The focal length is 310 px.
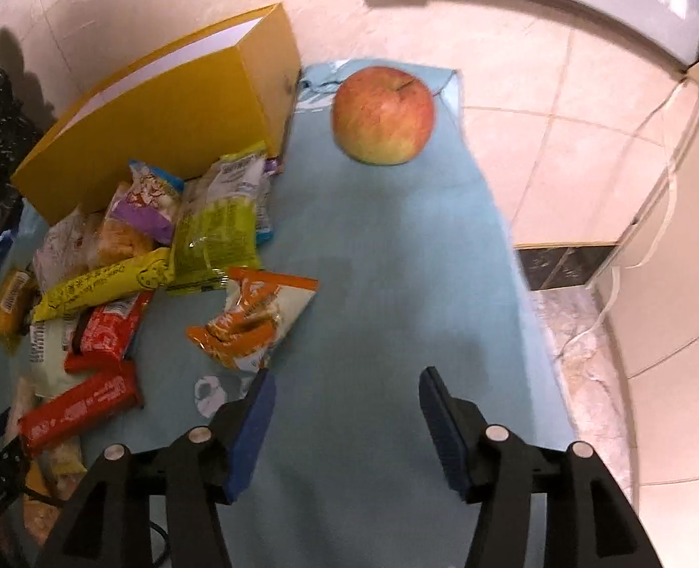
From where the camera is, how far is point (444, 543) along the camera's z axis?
9.7 cm

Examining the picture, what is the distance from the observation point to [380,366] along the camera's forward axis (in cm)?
15.0

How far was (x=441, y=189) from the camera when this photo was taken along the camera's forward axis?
20.9cm

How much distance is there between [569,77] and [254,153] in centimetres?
52.2

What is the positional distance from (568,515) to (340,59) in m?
0.486

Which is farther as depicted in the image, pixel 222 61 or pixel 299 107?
pixel 299 107

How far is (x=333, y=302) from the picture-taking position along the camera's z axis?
17.4 cm

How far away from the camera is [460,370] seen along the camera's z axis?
0.142 meters

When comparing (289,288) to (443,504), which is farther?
(289,288)

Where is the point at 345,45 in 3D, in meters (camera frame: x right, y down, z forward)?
(-0.005, -0.331, 0.332)

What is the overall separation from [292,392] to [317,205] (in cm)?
13.0

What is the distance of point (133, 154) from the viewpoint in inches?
7.71

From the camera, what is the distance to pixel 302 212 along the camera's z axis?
0.214 m

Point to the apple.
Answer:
(383, 114)

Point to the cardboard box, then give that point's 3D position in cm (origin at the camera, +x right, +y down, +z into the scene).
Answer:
(162, 119), at (-14.0, -12.5, 17.6)

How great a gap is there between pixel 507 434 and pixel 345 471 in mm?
84

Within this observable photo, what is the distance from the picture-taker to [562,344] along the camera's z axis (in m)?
0.853

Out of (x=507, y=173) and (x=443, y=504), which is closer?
(x=443, y=504)

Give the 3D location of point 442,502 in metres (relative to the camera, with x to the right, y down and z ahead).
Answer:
(0.042, 0.097, 0.108)
